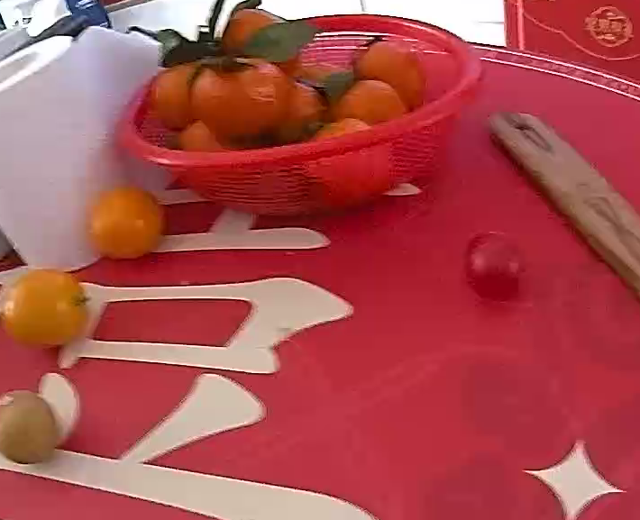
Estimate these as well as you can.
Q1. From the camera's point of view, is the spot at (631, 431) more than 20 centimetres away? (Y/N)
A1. N.

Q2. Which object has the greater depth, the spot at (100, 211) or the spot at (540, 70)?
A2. The spot at (540, 70).

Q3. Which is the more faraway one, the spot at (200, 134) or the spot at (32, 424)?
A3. The spot at (200, 134).

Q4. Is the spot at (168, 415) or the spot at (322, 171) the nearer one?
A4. The spot at (168, 415).

